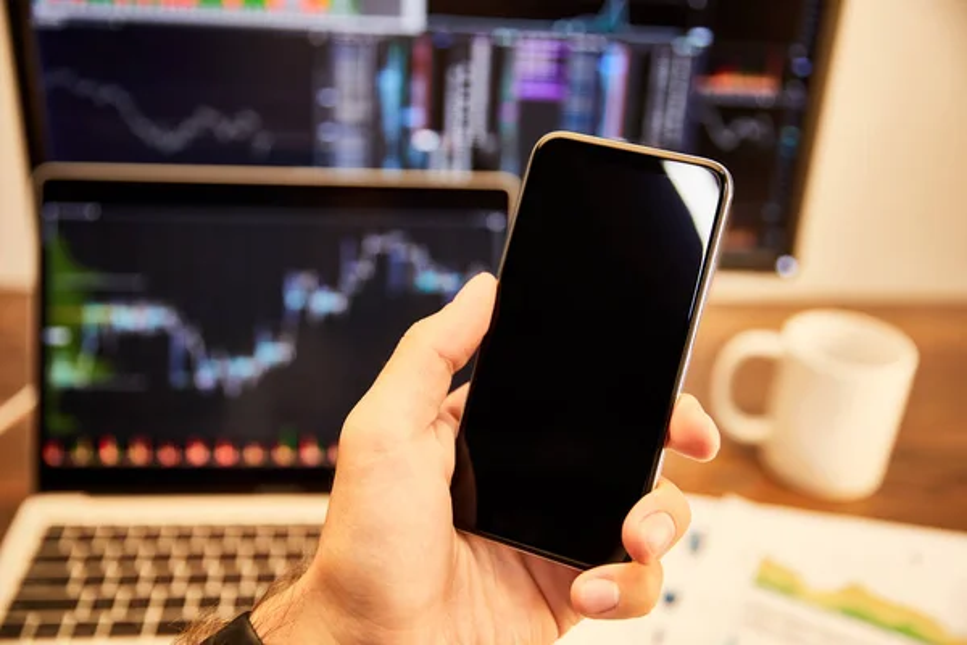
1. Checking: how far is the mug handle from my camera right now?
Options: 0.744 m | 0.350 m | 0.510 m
0.744 m
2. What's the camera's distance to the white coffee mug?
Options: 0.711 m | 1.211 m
0.711 m
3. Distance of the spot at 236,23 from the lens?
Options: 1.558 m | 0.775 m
0.775 m
